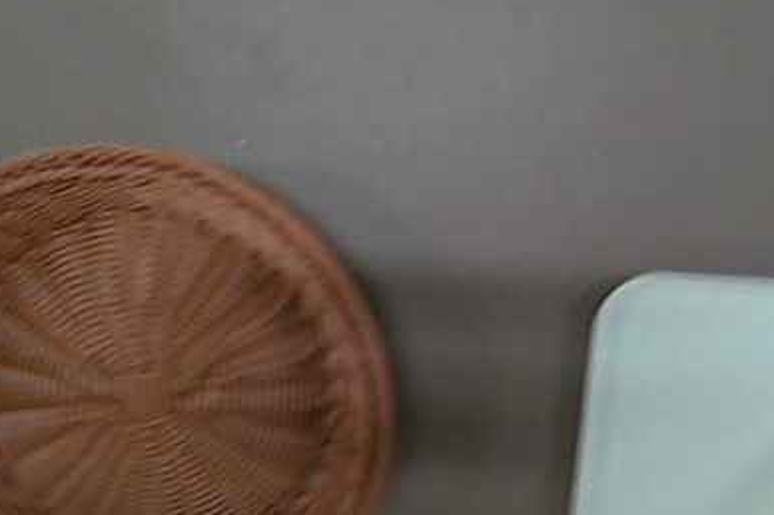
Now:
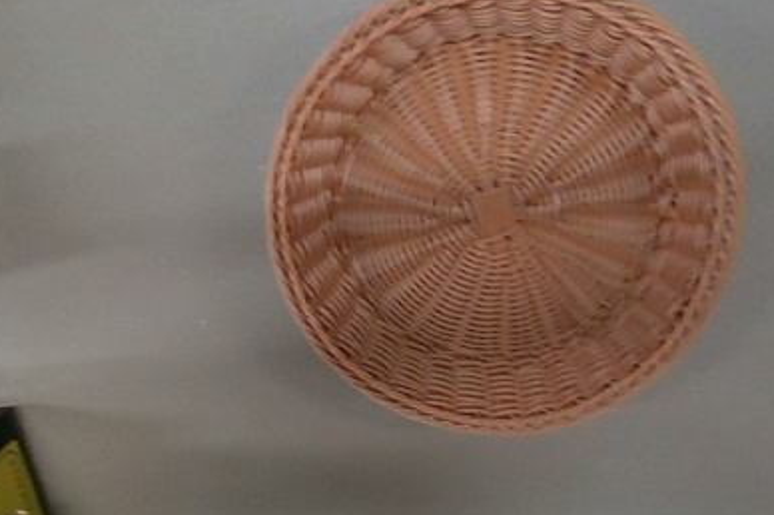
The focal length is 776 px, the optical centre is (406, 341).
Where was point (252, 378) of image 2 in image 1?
out of view
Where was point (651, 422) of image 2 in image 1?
out of view
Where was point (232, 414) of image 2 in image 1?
out of view
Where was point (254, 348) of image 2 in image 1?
out of view
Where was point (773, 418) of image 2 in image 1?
out of view
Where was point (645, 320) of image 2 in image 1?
out of view
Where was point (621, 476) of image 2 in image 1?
out of view
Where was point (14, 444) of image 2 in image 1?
out of view
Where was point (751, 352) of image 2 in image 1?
out of view
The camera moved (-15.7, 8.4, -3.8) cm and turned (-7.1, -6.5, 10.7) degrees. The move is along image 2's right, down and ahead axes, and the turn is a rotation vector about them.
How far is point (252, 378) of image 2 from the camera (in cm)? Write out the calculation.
Same point in image 1: out of view, so can't triangulate
Estimated depth: about 59.0 cm
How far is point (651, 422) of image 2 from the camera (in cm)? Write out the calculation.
Same point in image 1: out of view, so can't triangulate
Estimated depth: about 58.0 cm
